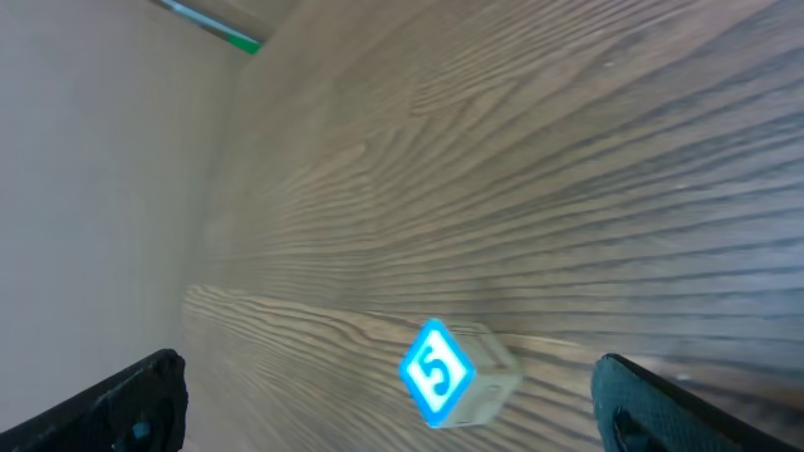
My fingers vs the blue-marked cube: how far apart, left to right? Measure in inches. Digits only. Count right as positive.
0.8
Compute the distance along the gripper's forward axis from the finger tips to the blue-marked cube. Measure in inches. Digits only.
1.5
